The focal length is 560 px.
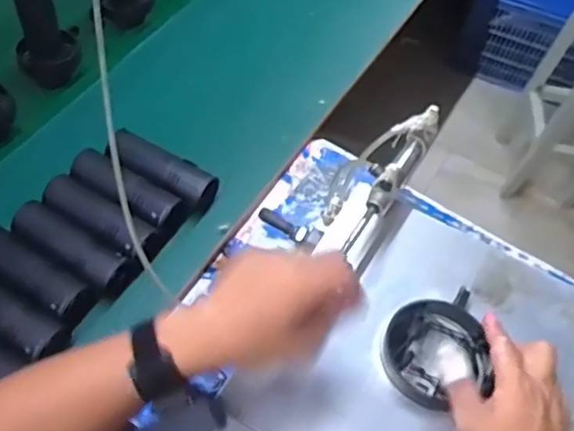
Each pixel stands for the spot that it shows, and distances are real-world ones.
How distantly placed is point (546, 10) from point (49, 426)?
1.935 m

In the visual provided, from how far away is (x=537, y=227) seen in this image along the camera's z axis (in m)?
1.796

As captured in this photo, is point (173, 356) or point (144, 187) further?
point (144, 187)

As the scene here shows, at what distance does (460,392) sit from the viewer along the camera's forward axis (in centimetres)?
46.7

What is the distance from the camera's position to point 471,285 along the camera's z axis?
589 millimetres

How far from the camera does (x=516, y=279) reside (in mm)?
599

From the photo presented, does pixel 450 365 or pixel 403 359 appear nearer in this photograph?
pixel 450 365

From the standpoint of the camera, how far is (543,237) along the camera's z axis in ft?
5.892

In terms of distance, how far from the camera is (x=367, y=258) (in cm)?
60.0

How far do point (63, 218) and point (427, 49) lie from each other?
65.17 inches

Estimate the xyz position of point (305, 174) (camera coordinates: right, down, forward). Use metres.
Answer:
(0.027, -0.061, 0.854)

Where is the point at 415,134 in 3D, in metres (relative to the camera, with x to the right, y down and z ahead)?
(0.135, -0.085, 0.612)

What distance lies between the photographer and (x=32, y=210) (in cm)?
68.1

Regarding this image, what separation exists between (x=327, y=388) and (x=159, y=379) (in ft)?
0.545

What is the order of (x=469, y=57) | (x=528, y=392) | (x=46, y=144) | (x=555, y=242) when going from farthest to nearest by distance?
(x=469, y=57) > (x=555, y=242) > (x=46, y=144) > (x=528, y=392)

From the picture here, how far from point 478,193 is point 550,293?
126.6 centimetres

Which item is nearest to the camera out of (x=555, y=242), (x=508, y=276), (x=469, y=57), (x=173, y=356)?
(x=173, y=356)

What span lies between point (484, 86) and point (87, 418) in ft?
6.540

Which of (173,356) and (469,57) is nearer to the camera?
(173,356)

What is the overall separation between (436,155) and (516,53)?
45.3cm

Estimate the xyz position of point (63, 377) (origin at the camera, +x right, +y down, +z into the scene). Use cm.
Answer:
(-17.1, 12.4, 41.3)

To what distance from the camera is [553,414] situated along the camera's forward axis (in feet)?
1.564

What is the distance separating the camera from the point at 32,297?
0.627 meters
